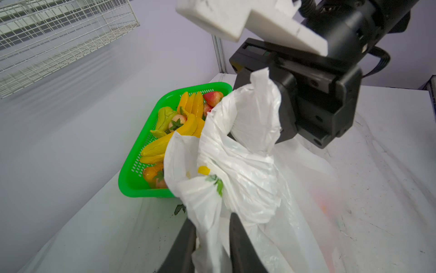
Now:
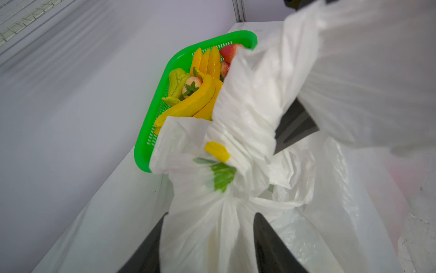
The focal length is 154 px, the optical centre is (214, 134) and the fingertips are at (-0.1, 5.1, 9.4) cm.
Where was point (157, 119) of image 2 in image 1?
[144, 149]
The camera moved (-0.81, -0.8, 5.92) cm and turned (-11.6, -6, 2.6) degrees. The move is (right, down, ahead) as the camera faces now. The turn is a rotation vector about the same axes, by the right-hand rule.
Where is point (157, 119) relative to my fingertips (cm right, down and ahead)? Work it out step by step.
Match in image 1: (144, 149)
Lens distortion: small
With the camera's turn undone = (144, 149) rotated by (11.6, 6, -2.6) degrees = (163, 120)
Shift in x = 163 - 157 = 6 px, too small to triangulate
Estimated depth ≈ 31.5 cm
Right of the camera ≈ -11.5 cm
Down from the camera ≈ -2.8 cm
From the fingertips = (right, down, depth) - fingertips = (-11.5, -2.8, 31.5) - (-0.1, 5.1, 9.4) = (-11.4, -7.9, 22.1) cm
Between the fingers? no
